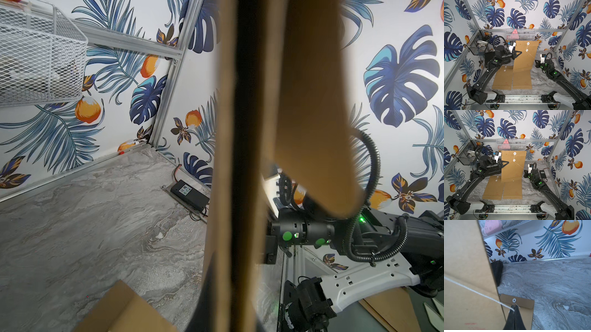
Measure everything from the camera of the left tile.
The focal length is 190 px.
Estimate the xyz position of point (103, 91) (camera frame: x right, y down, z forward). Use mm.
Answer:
(-350, -207, 552)

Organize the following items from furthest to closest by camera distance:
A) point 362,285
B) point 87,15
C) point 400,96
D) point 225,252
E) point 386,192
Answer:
point 386,192 > point 400,96 > point 362,285 > point 87,15 > point 225,252

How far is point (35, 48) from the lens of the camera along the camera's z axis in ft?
0.84

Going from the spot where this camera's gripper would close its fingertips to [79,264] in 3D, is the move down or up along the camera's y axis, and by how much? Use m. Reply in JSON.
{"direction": "down", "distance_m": 0.157}

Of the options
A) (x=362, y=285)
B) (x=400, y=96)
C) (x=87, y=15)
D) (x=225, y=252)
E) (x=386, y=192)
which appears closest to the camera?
(x=225, y=252)

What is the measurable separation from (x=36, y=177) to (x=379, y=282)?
0.90 meters

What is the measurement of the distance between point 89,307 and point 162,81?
0.70 meters

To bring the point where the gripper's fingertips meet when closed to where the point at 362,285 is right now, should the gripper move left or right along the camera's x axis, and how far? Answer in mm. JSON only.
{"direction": "right", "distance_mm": 323}

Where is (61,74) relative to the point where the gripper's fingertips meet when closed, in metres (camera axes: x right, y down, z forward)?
(-0.264, -0.185, 0.205)

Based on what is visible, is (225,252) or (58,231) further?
(58,231)

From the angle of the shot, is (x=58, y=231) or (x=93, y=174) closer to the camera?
(x=58, y=231)

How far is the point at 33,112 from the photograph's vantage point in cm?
42.6

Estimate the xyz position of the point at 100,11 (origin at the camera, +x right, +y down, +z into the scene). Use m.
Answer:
(-0.280, -0.333, 0.420)

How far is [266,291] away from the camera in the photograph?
0.58 metres

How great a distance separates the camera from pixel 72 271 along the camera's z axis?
41.5 centimetres

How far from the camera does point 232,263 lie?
0.08 m

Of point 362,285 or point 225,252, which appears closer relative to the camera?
point 225,252

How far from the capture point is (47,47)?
0.27 metres

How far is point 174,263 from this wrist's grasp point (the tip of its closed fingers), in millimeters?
490

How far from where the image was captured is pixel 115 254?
0.47 metres

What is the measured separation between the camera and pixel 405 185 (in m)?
0.58

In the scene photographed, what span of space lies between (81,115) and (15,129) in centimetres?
14.1

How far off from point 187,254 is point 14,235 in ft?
1.27

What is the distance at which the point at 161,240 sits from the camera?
0.55 m

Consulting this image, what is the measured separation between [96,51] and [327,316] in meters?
0.84

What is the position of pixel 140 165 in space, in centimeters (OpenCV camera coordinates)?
(-32.2, -0.5, 74.2)

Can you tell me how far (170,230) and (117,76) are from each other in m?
0.47
